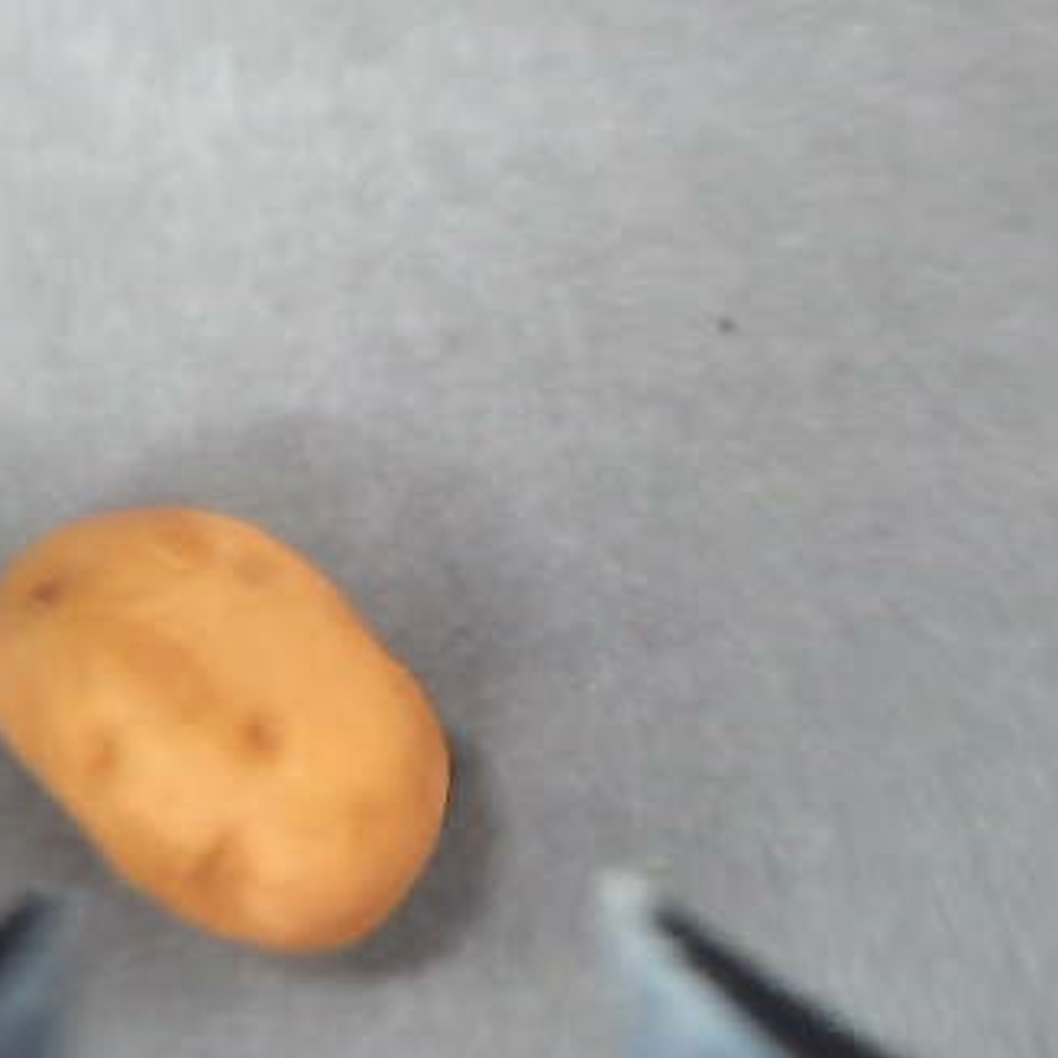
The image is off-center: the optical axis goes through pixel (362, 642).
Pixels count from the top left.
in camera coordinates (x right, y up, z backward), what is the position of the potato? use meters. (-0.023, -0.013, -0.227)
